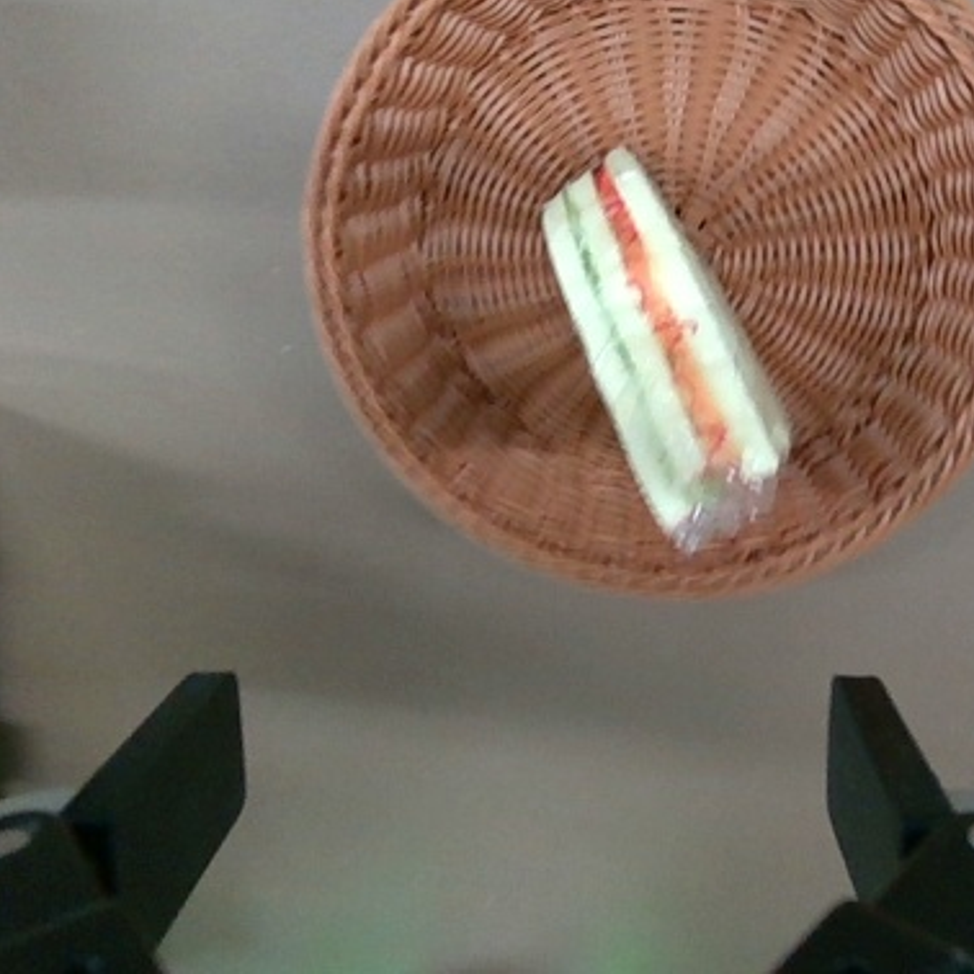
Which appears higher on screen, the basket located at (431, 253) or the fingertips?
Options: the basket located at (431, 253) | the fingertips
the basket located at (431, 253)
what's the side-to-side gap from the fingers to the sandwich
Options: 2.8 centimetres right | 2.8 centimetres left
2.8 centimetres right
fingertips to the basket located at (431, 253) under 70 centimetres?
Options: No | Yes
Yes
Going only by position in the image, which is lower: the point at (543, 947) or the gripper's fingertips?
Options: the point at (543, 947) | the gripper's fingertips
the point at (543, 947)
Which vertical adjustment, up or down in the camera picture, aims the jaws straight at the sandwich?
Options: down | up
up
